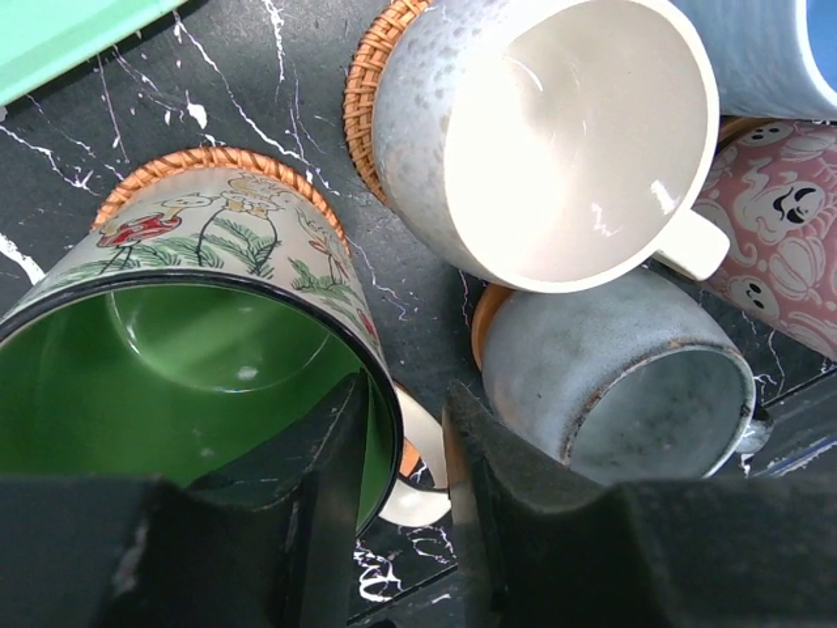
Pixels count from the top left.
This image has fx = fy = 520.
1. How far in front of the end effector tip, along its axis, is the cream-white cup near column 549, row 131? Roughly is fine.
around 10 cm
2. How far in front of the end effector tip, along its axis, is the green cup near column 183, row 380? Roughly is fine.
around 3 cm
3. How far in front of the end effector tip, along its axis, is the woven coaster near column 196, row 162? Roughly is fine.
around 9 cm
